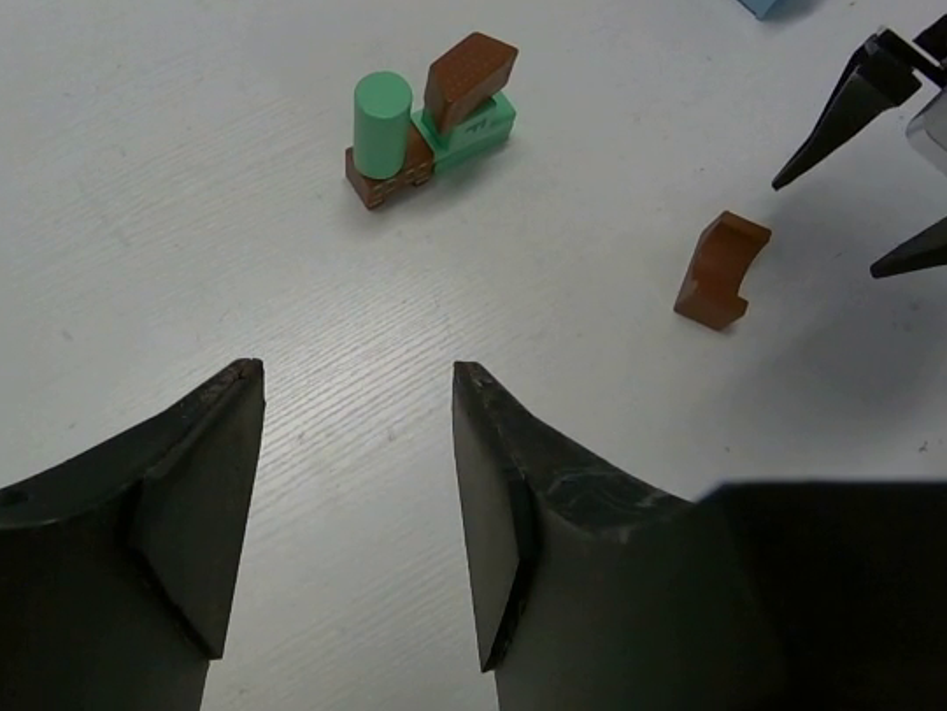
- How far does the camera sit from the brown base block at [418, 167], in millimetres? Tell me briefly.
- About 406 millimeters from the camera.
- How far does the camera sit from the green block at [488, 125], in millimetres? Tell me briefly.
- About 401 millimeters from the camera.
- How far does the camera sit from the green cylinder, in millimetres? Tell me briefly.
- About 346 millimeters from the camera.
